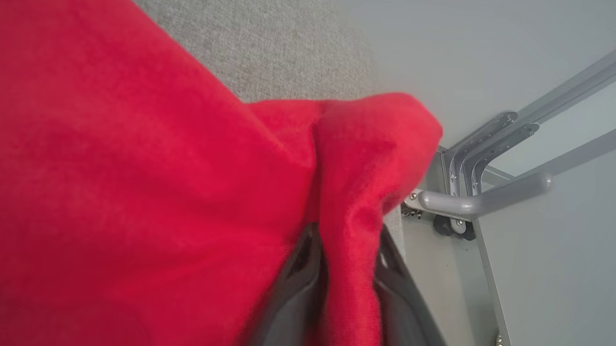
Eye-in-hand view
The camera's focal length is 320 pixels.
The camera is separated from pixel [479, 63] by 20.2 inches.
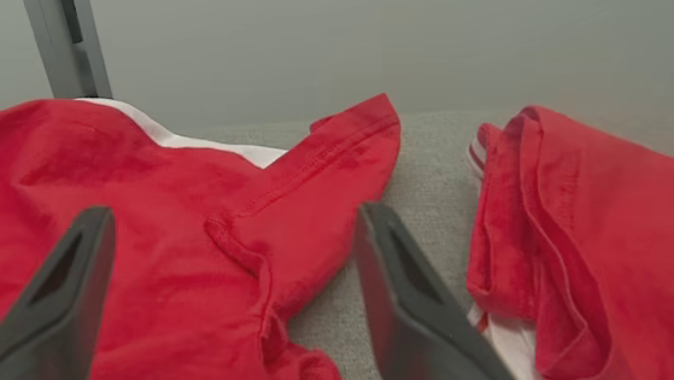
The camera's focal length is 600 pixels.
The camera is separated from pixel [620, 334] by 7.7 inches.
